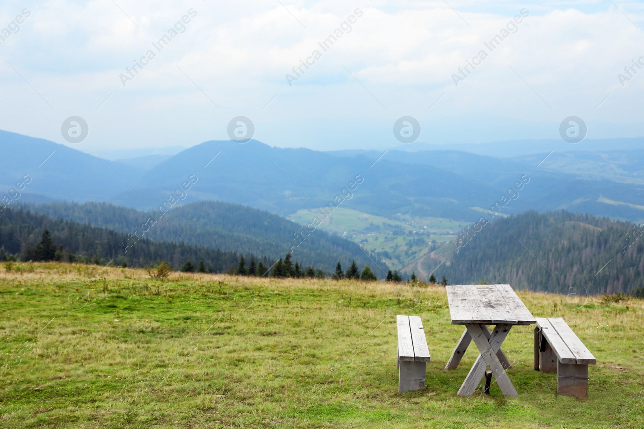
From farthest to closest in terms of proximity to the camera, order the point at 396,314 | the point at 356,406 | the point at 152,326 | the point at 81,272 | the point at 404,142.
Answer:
the point at 404,142 > the point at 81,272 > the point at 396,314 > the point at 152,326 > the point at 356,406

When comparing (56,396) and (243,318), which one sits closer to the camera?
(56,396)

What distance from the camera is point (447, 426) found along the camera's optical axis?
612 centimetres

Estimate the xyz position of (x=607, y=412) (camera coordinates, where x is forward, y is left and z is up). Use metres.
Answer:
(6.55, -4.13, -2.87)

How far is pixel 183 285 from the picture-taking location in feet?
60.4

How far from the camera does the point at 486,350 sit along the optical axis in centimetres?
718

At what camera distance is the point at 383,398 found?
292 inches

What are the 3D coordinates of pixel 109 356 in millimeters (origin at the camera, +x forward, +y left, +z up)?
(9618, 4490, -3007)

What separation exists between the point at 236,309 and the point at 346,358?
5.83m

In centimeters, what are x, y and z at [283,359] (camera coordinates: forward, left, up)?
(972, 82, -311)

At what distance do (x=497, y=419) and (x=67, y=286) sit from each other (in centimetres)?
1563

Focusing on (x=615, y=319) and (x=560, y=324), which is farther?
(x=615, y=319)

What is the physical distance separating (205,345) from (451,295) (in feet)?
18.9

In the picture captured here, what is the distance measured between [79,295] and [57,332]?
4539 mm

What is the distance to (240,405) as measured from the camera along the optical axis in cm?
718

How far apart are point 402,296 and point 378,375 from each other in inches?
361

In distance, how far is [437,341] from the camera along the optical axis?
11.3 metres

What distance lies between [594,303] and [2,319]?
18951mm

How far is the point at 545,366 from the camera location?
335 inches

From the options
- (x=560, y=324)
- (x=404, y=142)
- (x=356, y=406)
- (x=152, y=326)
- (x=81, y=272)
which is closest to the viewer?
(x=356, y=406)

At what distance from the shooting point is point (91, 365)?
29.6 feet

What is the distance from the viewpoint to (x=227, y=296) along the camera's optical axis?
16.7 m

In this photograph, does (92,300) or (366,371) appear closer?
(366,371)
